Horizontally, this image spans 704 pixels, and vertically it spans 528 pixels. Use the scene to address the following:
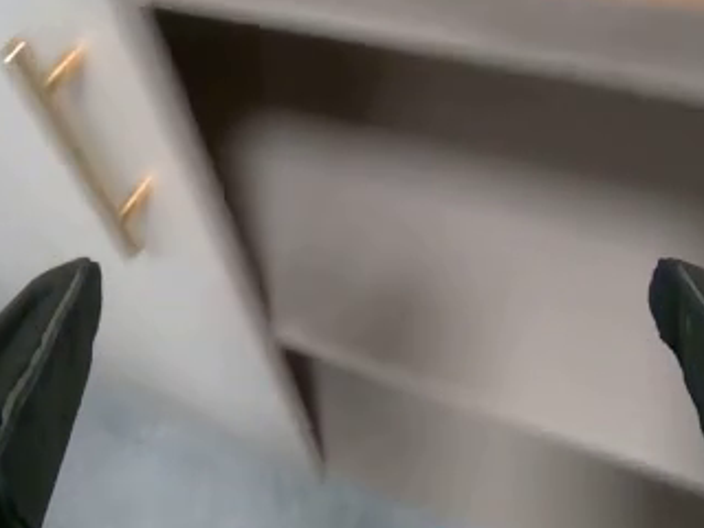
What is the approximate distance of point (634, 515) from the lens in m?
0.739

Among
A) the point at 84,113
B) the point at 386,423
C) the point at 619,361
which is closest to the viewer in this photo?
the point at 84,113

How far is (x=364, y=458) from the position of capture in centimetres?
81.8

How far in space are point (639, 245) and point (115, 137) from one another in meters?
0.439

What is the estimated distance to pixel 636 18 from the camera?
20.8cm

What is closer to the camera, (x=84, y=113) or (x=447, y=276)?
(x=84, y=113)

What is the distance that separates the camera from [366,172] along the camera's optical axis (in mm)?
692

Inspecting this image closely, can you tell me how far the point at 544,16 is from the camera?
0.718ft

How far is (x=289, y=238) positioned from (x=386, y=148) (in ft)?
0.436

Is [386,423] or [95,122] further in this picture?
[386,423]

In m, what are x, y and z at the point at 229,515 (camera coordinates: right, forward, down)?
(-0.156, 0.896, 0.322)

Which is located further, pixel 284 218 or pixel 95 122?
pixel 284 218

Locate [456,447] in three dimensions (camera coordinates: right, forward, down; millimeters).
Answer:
(118, 806, 208)

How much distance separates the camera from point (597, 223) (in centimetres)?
63.1

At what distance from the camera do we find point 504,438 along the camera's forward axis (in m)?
0.798

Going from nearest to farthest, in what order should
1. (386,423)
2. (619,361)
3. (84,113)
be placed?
(84,113)
(619,361)
(386,423)

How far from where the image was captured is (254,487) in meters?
0.914

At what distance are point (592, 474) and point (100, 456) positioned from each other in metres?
0.642

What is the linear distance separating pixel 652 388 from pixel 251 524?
54.8cm

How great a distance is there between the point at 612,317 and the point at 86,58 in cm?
43.5

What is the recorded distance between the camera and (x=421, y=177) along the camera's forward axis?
68.6 cm

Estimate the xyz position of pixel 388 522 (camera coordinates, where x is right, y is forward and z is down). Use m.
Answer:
(0.044, 0.864, 0.317)

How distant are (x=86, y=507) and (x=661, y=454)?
74.3cm
